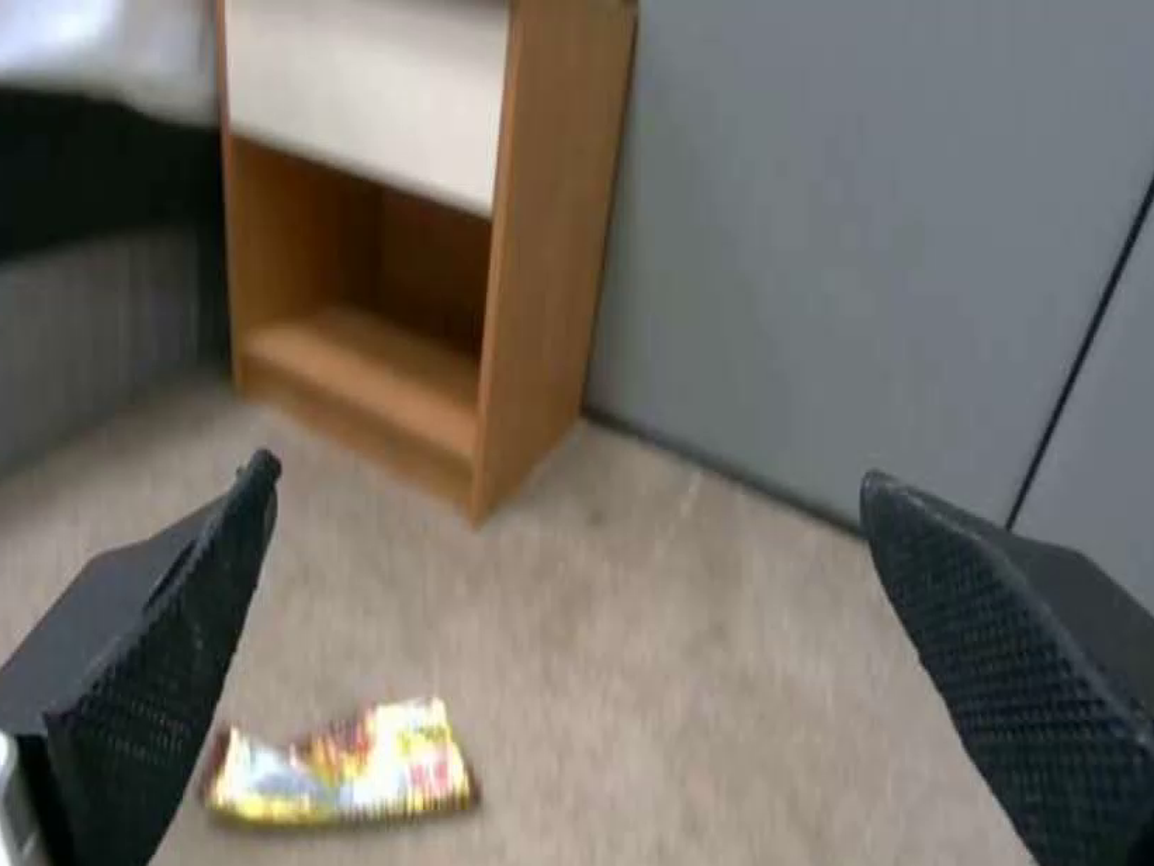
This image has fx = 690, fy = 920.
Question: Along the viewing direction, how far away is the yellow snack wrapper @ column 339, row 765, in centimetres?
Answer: 50.5 cm

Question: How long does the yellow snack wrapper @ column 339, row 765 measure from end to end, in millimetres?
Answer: 184 mm

